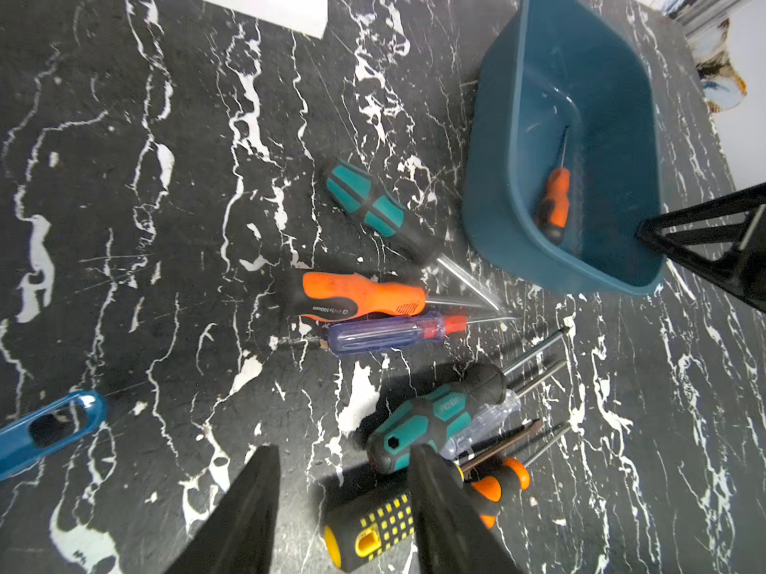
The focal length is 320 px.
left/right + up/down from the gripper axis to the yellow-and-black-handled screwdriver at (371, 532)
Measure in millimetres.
right by 13mm, then down by 103mm
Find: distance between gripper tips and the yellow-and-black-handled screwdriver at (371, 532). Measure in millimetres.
109mm
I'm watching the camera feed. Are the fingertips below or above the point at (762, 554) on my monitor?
above
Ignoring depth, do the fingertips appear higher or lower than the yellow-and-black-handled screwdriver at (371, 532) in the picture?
higher
